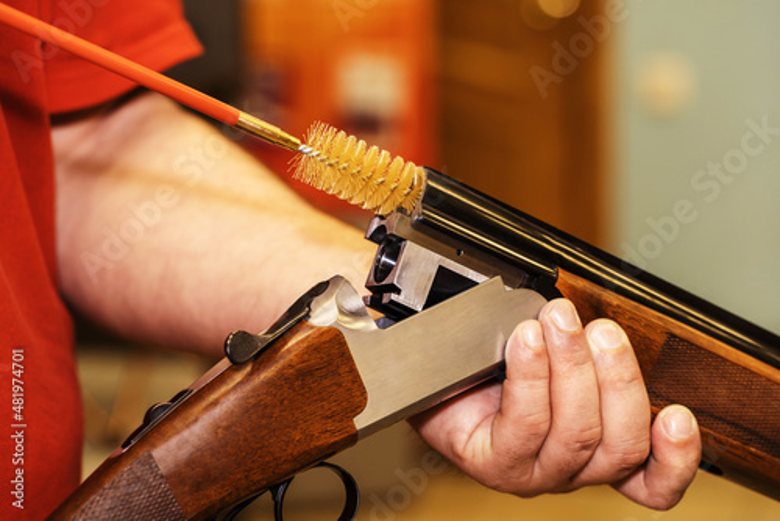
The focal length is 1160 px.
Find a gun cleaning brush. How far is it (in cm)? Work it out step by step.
Position in the image: (358, 170)
Edge pixels: (298, 148), (420, 194)
Size in the image = √((420 - 298)² + (194 - 148)²) = 130 px
Physical size ≈ 4.8 cm
Distance = focal length × physical size / size in the image = 1160 × 4.8 / 130 = 42.8 cm
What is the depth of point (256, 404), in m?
0.41
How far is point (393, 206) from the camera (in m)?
0.43
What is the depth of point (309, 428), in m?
0.42
